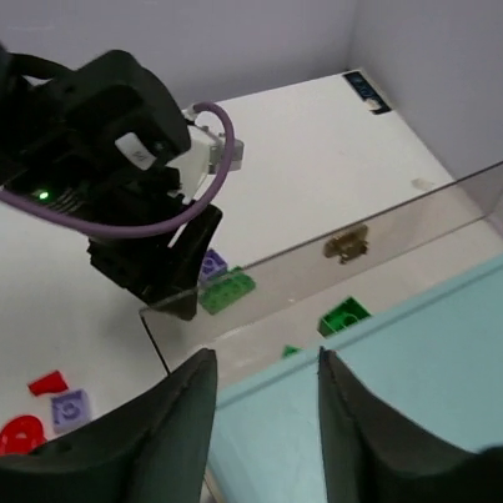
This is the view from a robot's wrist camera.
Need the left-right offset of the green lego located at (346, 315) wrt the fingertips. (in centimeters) 4.8 centimeters to the right to line up with the green lego located at (346, 315).
